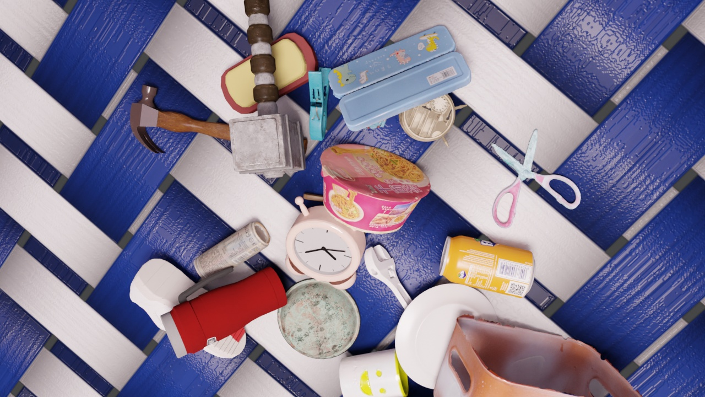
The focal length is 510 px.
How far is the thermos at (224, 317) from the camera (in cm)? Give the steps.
Edges: (168, 337), (282, 283)
Real size parallel to the image plane ~ 21.7 cm
Size in pixels = sqrt((282 - 168)**2 + (337 - 283)**2) = 126 px
Depth = focal length * real size / size in pixels = 510 * 21.7 / 126 = 87.8 cm
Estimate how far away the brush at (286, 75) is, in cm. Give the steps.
Edges: (225, 99), (312, 47)
Real size parallel to the image plane ~ 17.0 cm
Size in pixels = sqrt((312 - 225)**2 + (99 - 47)**2) = 101 px
Depth = focal length * real size / size in pixels = 510 * 17.0 / 101 = 85.8 cm
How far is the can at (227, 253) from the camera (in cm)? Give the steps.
Edges: (197, 274), (266, 229)
Real size parallel to the image plane ~ 14.9 cm
Size in pixels = sqrt((266 - 197)**2 + (274 - 229)**2) = 82 px
Depth = focal length * real size / size in pixels = 510 * 14.9 / 82 = 92.7 cm
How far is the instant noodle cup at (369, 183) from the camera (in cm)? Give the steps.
Edges: (323, 189), (430, 189)
Real size parallel to the image plane ~ 17.1 cm
Size in pixels = 430 - 323 = 107 px
Depth = focal length * real size / size in pixels = 510 * 17.1 / 107 = 81.5 cm
